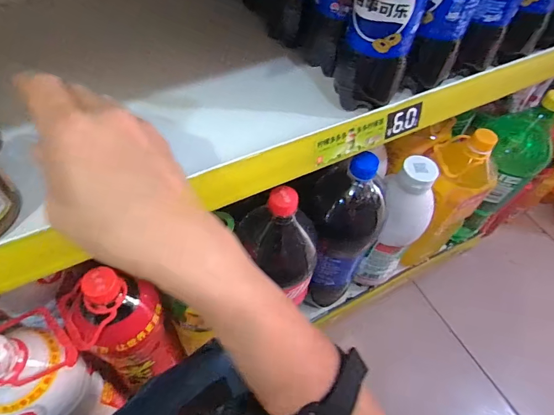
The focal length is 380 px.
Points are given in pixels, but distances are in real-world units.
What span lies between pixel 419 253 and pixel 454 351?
12.16 inches

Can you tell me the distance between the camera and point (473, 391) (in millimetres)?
794

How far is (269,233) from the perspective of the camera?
0.412m

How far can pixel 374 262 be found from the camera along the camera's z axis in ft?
2.033

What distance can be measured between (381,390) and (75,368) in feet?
3.010

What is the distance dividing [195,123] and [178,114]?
2.0 cm

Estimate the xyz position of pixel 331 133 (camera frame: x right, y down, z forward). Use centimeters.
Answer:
(4.8, -6.5, 33.8)

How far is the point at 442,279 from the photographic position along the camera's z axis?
1305mm

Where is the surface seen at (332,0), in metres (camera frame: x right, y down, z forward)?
(0.050, -0.187, 0.345)

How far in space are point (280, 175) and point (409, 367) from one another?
2.736 feet

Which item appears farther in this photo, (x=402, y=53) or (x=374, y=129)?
(x=374, y=129)

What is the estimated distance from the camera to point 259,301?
0.722 feet

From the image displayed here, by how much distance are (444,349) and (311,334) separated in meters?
0.753

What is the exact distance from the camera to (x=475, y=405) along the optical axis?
2.616ft

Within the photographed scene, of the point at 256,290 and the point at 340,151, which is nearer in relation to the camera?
the point at 256,290

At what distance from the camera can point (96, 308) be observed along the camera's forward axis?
35.2cm

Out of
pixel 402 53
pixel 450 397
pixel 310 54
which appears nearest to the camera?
pixel 402 53

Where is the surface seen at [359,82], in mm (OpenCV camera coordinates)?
(77, -116, 355)

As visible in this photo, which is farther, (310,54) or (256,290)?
(310,54)

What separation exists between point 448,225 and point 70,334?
21.81 inches

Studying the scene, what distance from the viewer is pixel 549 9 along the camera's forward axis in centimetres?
38.5

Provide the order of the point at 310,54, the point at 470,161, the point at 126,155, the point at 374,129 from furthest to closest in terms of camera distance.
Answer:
the point at 470,161 > the point at 310,54 > the point at 374,129 > the point at 126,155

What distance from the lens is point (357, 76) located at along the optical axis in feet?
1.161
